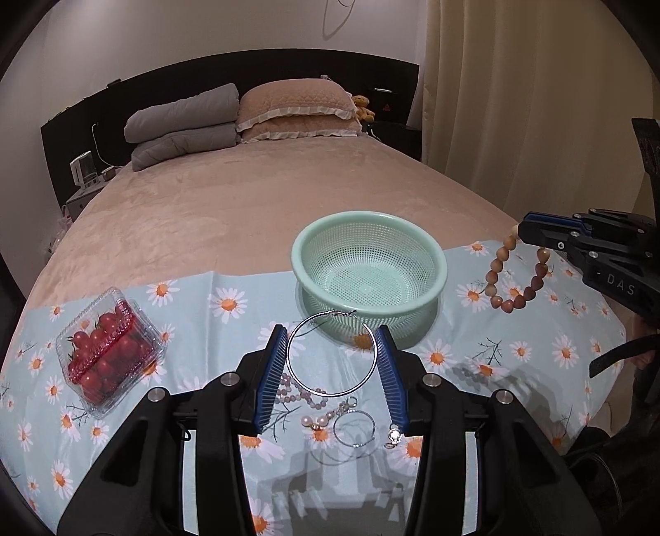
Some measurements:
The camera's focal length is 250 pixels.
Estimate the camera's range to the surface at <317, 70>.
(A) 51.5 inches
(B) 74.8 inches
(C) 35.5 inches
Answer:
(A)
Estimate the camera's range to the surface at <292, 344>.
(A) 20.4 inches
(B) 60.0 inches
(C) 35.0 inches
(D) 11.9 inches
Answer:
(D)
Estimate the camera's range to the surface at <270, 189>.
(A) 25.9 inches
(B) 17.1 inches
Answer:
(A)
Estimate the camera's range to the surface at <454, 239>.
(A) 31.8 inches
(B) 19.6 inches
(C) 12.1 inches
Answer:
(B)
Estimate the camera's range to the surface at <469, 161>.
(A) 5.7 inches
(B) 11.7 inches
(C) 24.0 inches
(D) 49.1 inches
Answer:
(D)
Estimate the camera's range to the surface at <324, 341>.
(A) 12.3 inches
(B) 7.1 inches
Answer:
(A)
